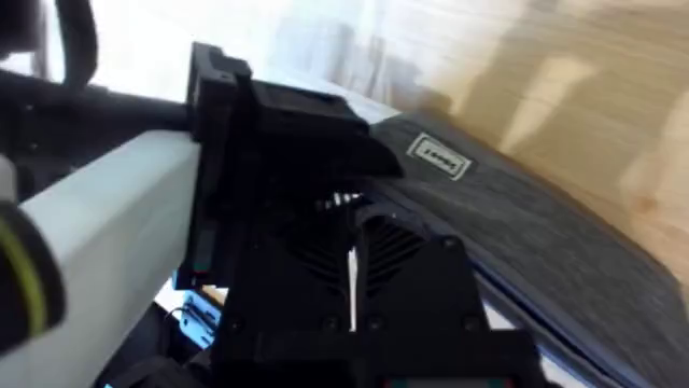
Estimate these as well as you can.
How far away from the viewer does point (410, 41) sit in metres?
0.29 m.

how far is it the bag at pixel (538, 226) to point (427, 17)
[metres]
0.16 m.

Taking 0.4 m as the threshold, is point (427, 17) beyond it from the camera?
No.

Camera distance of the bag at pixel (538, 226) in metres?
0.22 m.

